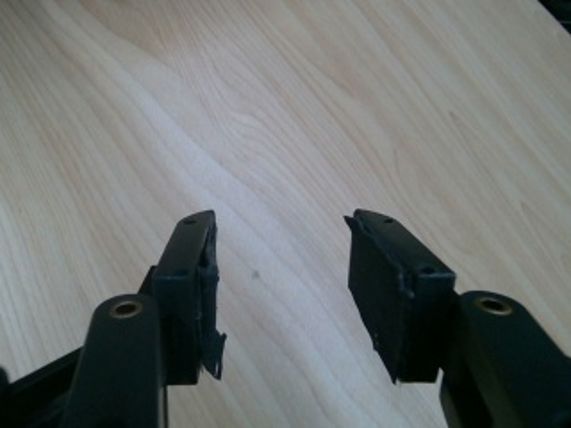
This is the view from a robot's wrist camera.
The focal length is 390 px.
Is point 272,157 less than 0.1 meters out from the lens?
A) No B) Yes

A

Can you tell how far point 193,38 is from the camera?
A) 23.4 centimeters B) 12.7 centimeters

A

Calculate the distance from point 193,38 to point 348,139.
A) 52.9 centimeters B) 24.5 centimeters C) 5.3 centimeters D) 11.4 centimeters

D

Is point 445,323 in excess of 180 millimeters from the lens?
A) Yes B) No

B

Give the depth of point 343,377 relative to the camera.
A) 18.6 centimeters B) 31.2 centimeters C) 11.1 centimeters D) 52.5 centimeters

A

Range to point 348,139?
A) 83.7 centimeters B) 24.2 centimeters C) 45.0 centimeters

B

